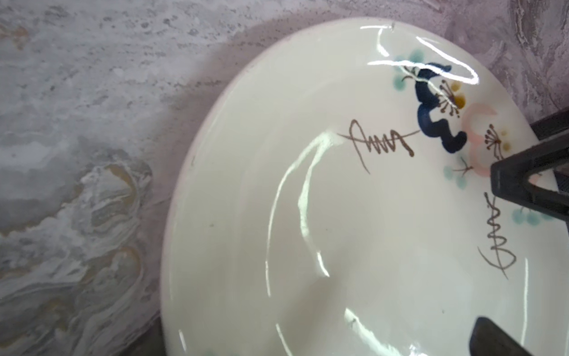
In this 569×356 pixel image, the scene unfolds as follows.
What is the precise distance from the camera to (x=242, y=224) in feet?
0.388

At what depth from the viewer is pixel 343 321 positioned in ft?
0.421

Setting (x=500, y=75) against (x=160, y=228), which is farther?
(x=500, y=75)

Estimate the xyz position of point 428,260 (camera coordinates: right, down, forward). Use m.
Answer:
(0.072, 0.038, 0.145)

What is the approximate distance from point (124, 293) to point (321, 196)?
0.079 meters

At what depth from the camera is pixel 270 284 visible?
12.1 centimetres

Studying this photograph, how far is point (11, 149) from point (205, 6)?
3.33 inches

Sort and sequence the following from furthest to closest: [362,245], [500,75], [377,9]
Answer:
[500,75]
[377,9]
[362,245]

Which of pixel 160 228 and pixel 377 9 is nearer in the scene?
pixel 160 228

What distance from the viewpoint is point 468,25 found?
0.625 feet

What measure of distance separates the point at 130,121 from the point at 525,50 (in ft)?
0.884

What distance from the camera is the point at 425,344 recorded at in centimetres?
13.7

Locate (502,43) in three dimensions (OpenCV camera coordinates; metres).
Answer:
(0.161, -0.093, 0.200)

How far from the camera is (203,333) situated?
0.104m

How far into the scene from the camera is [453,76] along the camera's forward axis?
0.150 meters

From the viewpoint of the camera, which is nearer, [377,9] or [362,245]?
[362,245]

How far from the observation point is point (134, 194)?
118mm

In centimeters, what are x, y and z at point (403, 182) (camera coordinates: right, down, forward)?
(6.0, 0.2, 14.6)

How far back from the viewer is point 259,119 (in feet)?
0.399

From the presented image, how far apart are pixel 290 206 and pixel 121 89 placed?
0.250 ft

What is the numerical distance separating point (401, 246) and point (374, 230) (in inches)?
0.65

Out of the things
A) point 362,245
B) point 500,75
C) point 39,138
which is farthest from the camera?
point 500,75

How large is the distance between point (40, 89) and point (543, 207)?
0.203 metres
